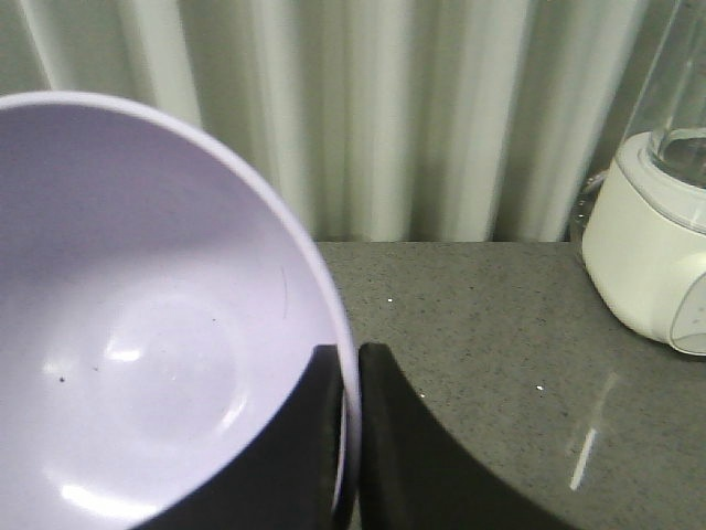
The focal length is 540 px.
Could you tell me how far apart point column 391, row 86 and point column 374, row 401 really are, in mm?
Answer: 589 millimeters.
Could you tell me how far apart point column 87, row 149 and point column 651, row 428 really are, in mm?
Answer: 574 millimeters.
Could you tell me how far apart point column 290, row 257 and point column 441, row 389 really are, in mm?
Answer: 469 millimeters.
Determine whether point column 391, row 86 is positioned at a distance of less than 400 millimeters from the camera. (yes/no)
Answer: No.
Under 400 millimeters from the camera, point column 290, row 257? (yes/no)
Answer: Yes.
From the camera's point of view, is point column 87, row 149 or point column 651, row 428 farther away?
Answer: Point column 651, row 428.
How far is point column 212, row 377 from me, looking through this camera, in mm?
Answer: 171 millimeters.
How much more remote from the camera is point column 441, row 389 than point column 374, row 401, in mm?
Answer: 489 millimeters.
